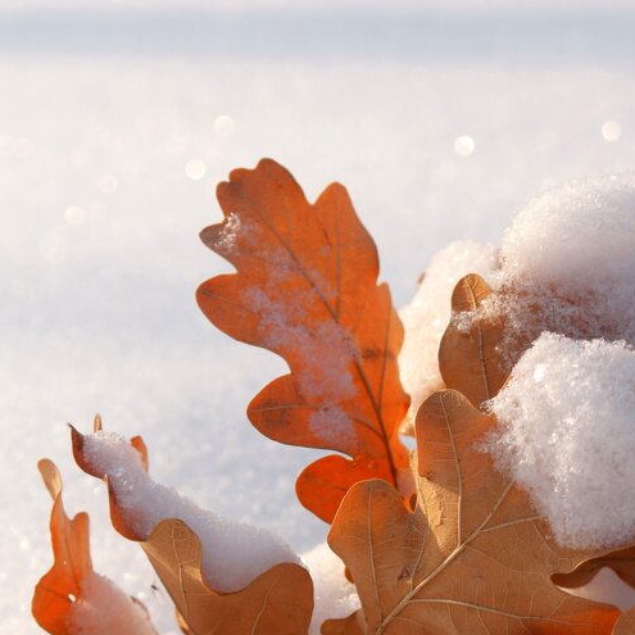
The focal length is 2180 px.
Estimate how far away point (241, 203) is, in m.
0.483
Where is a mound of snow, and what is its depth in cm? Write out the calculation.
Location: (580, 439)
Edges: (557, 336), (606, 547)
Size in the image = sqrt((606 - 557)^2 + (547 - 336)^2) = 217 px
Physical size ≈ 4.3 cm
Depth = focal length * physical size / size in the image = 2180 * 4.3 / 217 = 43.2 cm
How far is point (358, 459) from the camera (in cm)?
49.3
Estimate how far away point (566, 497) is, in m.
0.436
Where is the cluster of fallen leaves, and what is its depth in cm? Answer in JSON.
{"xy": [438, 603], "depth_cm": 46.1}
